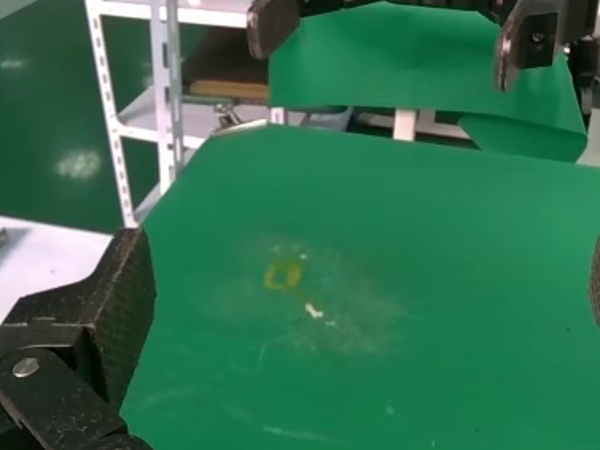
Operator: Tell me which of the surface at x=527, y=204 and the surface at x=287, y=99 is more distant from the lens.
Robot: The surface at x=287, y=99
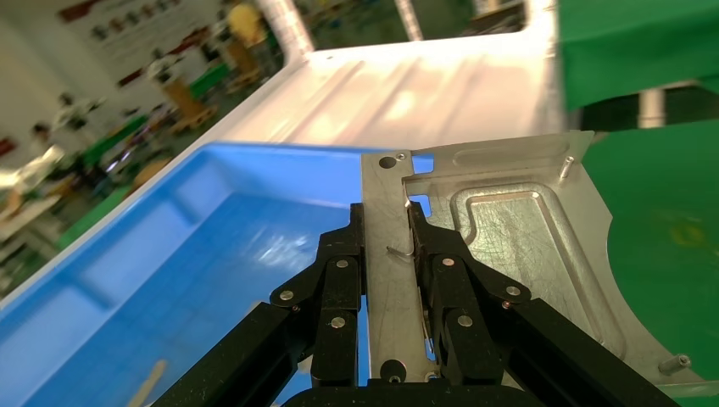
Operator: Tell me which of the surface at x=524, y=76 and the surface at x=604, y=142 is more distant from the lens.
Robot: The surface at x=604, y=142
